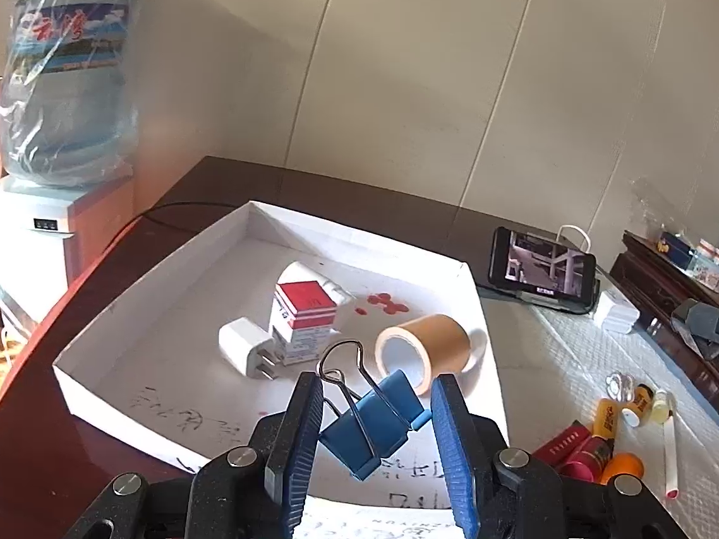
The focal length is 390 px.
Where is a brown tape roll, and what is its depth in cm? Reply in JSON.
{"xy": [424, 348], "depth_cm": 24.6}
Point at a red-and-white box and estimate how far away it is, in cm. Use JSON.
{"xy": [304, 322], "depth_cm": 24.7}
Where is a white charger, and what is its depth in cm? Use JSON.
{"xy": [244, 344], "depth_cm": 23.2}
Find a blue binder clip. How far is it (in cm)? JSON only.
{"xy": [373, 437], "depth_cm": 11.0}
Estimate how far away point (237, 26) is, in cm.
58.5
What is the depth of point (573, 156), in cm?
81.1
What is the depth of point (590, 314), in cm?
49.7
